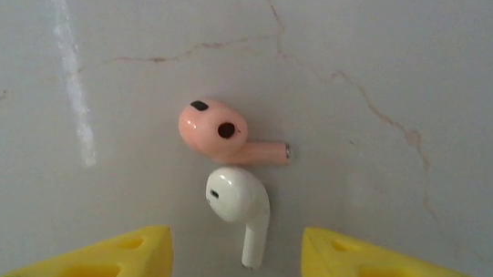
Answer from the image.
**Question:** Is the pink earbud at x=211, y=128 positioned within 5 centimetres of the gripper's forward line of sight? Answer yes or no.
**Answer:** yes

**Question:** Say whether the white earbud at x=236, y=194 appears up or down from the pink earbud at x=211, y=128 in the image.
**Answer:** down

